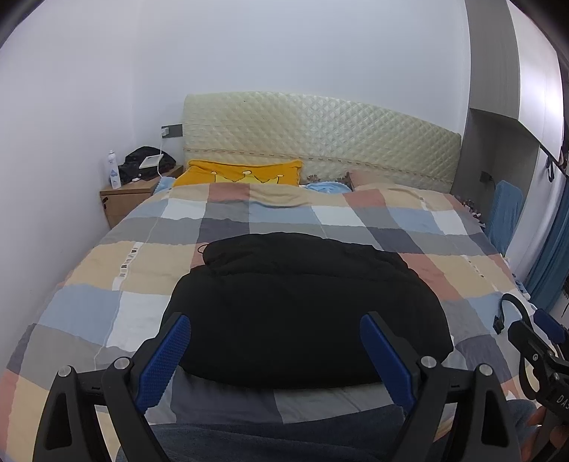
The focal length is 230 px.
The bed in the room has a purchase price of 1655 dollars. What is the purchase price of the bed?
1655 dollars.
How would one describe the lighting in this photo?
Bright and fairly even.
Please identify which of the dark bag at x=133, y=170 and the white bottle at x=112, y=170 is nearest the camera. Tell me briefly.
The white bottle, by the look of it.
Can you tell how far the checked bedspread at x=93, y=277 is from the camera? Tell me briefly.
Approximately 47.5 cm.
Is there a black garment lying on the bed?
Yes, a black garment is lying on the bed.
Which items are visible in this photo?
The photo shows a bed with a checked bedspread, a headboard, a black garment, a yellow pillow, a nightstand, a bottle and blue-tipped gripper fingers.
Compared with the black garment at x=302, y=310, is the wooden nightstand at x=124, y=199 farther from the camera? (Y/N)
Y
